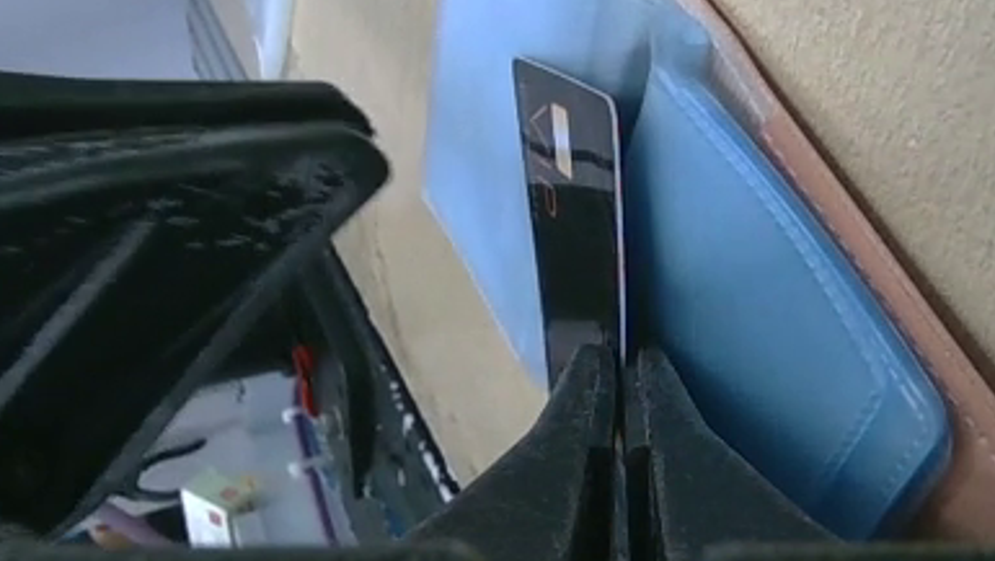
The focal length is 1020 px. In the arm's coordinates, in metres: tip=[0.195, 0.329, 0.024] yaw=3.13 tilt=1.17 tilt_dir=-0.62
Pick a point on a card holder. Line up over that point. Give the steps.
Card holder: pixel (794, 321)
Going straight down, the gripper lands at: (703, 346)
Error right in the picture ≈ 0.032 m
Error up in the picture ≈ 0.017 m
Picture right, in the arm's axes = (cos(yaw), sin(yaw)) = (cos(3.13), sin(3.13)) = (-1.000, 0.012)
Picture up, in the arm's axes = (-sin(yaw), cos(yaw)) = (-0.012, -1.000)
Move = error right × picture right + error up × picture up = 0.032 × (-1.000, 0.012) + 0.017 × (-0.012, -1.000) = (-0.032, -0.017) m
New position = tip + move = (0.195, 0.329) + (-0.032, -0.017) = (0.163, 0.312) m
Distance to move = √((-0.032)² + (-0.017)²) = 0.036 m
Already lined up (within 0.02 m)? 0.036 ≥ 0.02, so no
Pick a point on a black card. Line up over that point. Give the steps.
Black card: pixel (569, 205)
Going straight down, the gripper lands at: (703, 346)
Error right in the picture ≈ -0.020 m
Error up in the picture ≈ 0.019 m
Picture right, in the arm's axes = (cos(yaw), sin(yaw)) = (cos(3.13), sin(3.13)) = (-1.000, 0.012)
Picture up, in the arm's axes = (-sin(yaw), cos(yaw)) = (-0.012, -1.000)
Move = error right × picture right + error up × picture up = -0.020 × (-1.000, 0.012) + 0.019 × (-0.012, -1.000) = (0.020, -0.019) m
New position = tip + move = (0.195, 0.329) + (0.020, -0.019) = (0.215, 0.310) m
Distance to move = √(0.020² + (-0.019)²) = 0.028 m
Already lined up (within 0.02 m)? 0.028 ≥ 0.02, so no
